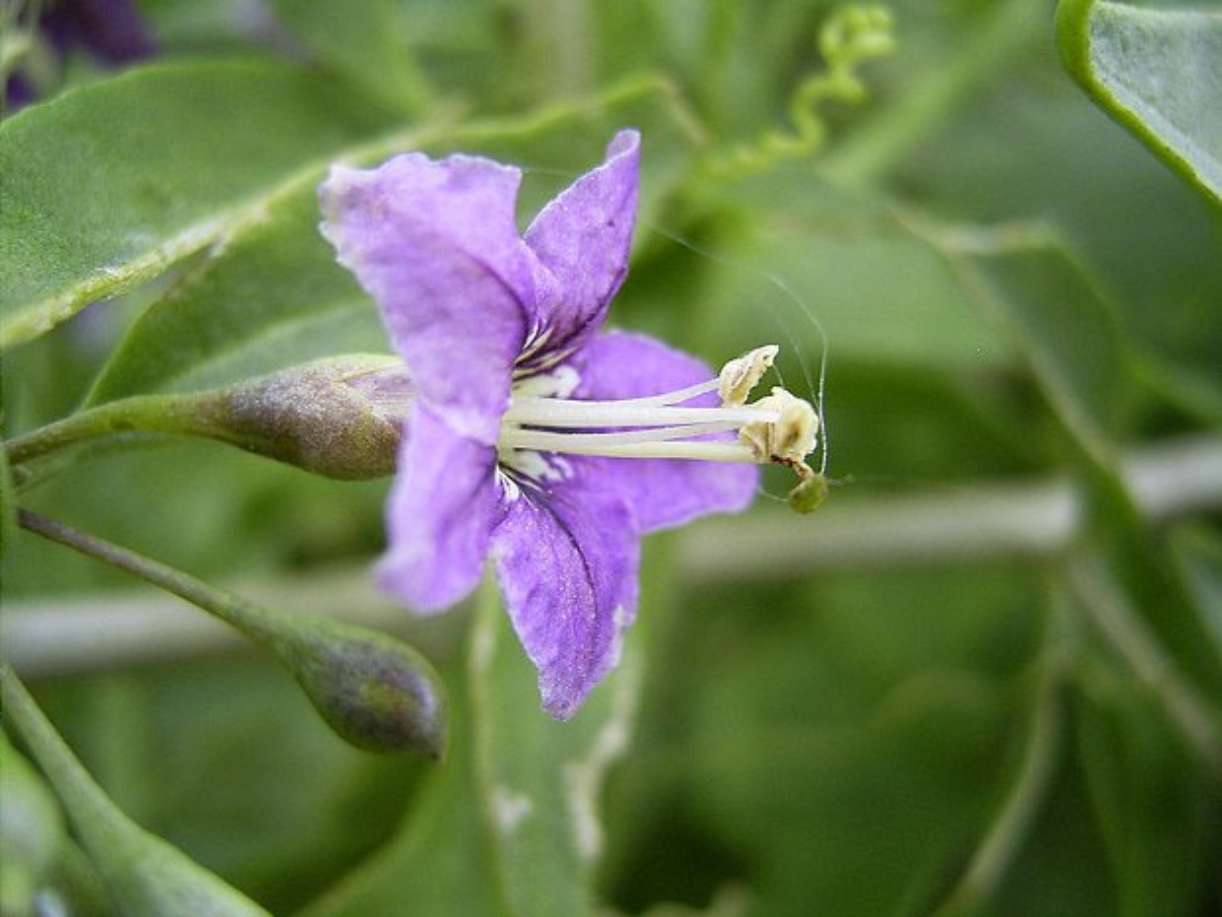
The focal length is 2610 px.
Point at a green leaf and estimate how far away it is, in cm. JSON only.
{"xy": [306, 277], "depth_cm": 7.7}
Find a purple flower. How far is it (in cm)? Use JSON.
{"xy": [539, 403], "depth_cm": 6.8}
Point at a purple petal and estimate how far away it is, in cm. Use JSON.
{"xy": [440, 275], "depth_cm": 6.2}
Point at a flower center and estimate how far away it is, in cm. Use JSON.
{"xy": [663, 421], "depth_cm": 6.7}
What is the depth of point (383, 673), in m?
0.065
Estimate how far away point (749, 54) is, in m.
0.110
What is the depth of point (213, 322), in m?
0.075
